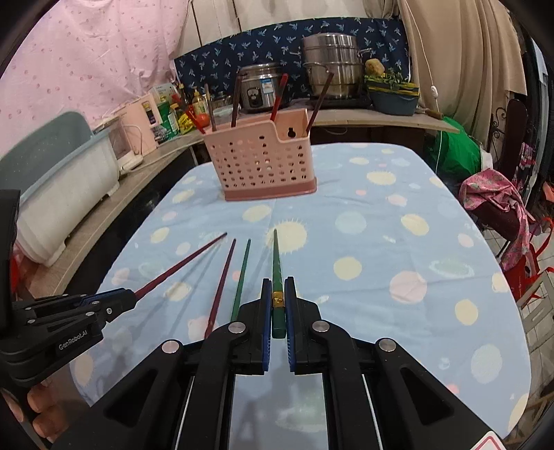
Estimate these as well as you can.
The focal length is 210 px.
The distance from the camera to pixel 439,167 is 31 inches.
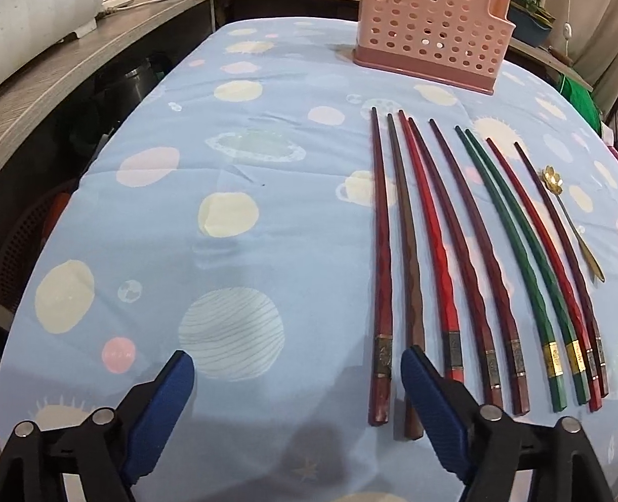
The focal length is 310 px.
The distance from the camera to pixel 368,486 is 4 inches.
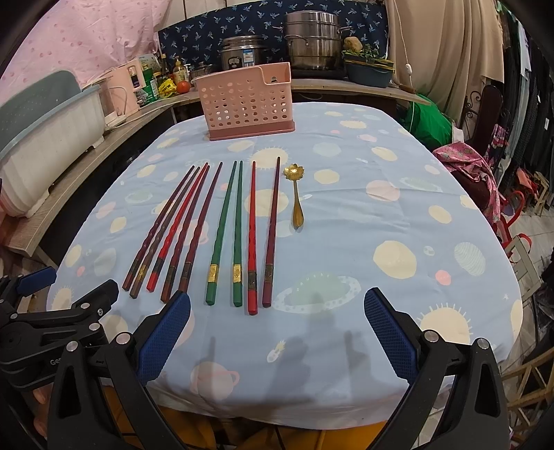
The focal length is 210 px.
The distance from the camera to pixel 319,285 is 7 inches.
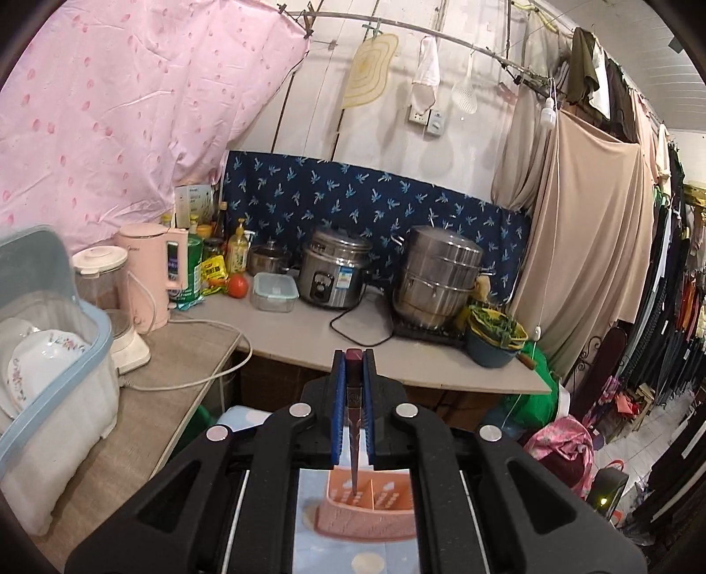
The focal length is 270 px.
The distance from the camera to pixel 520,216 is 43 inches.
